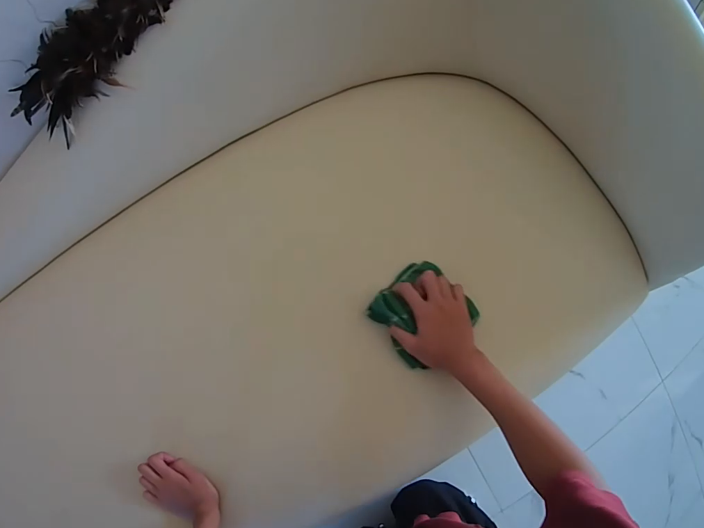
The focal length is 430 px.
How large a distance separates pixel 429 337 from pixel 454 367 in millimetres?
54

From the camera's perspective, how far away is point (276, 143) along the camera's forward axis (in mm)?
683

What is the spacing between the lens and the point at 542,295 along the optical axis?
635 mm

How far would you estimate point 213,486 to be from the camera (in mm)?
553

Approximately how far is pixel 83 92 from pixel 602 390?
1.297 metres

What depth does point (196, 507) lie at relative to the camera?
52.5 cm

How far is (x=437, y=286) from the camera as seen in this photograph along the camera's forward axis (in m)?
0.583

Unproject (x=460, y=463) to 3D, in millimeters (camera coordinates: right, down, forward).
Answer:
(274, 485, 944)

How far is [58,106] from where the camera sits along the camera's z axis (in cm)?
50.5

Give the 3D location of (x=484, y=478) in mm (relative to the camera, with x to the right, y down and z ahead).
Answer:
(341, 536, 942)

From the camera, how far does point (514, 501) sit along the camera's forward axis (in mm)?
911

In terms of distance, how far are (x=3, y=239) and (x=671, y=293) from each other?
1.650 meters

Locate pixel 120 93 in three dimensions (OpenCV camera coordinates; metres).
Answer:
(-0.352, -0.266, 0.551)

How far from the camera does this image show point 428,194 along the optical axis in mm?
651

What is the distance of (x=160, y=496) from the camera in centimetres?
52.6
